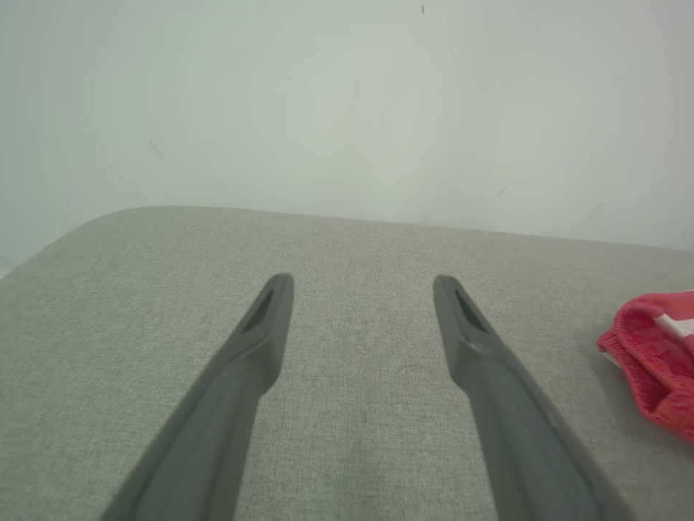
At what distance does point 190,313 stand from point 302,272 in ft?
0.32

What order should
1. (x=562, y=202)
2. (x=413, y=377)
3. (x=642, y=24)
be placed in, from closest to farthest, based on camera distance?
(x=413, y=377), (x=642, y=24), (x=562, y=202)

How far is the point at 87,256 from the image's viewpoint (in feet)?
1.11

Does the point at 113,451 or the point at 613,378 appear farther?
the point at 613,378

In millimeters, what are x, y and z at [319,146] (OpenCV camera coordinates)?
(-44, -187, 584)

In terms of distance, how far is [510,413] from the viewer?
0.07 m

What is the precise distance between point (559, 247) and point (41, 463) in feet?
1.62

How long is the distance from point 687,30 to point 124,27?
0.83 m

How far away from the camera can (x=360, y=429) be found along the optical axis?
0.19 meters

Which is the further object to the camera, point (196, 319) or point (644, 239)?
point (644, 239)

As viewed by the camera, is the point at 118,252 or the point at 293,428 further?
the point at 118,252

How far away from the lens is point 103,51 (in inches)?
20.75

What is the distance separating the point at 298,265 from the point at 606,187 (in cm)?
58.5

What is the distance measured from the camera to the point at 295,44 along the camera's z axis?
0.52m

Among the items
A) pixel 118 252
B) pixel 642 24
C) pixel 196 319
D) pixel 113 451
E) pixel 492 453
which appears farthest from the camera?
pixel 642 24

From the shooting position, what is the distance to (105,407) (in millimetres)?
197

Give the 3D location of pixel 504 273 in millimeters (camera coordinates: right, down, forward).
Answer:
(154, 13, 339)

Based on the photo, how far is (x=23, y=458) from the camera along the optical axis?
0.558 ft

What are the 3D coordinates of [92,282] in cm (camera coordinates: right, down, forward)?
(-21.9, 1.9, 29.8)

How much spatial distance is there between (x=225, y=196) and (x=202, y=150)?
0.08 meters

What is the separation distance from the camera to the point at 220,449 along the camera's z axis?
0.203 feet

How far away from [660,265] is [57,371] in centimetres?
58.8

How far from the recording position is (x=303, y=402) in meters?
0.21
